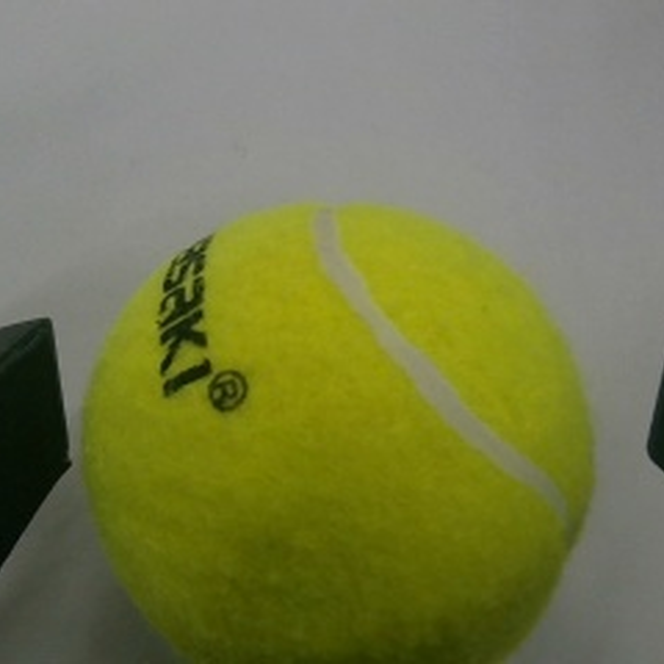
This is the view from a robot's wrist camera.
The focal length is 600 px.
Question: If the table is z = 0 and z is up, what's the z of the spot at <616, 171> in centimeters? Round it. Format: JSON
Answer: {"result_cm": 0}

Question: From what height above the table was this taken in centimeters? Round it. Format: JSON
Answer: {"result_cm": 12}

